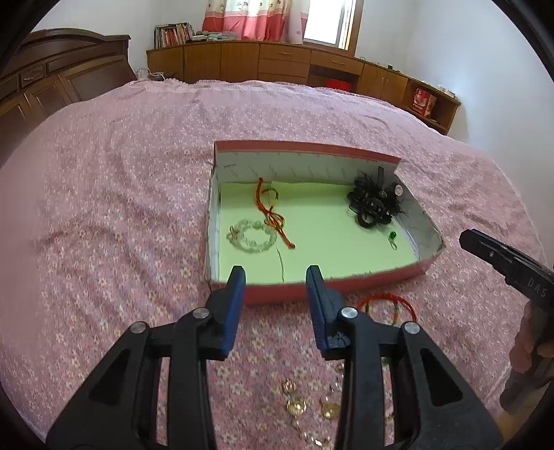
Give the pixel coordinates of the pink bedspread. (121, 190)
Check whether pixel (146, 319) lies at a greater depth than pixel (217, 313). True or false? true
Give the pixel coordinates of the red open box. (374, 282)
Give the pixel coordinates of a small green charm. (392, 236)
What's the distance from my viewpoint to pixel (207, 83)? 0.962 m
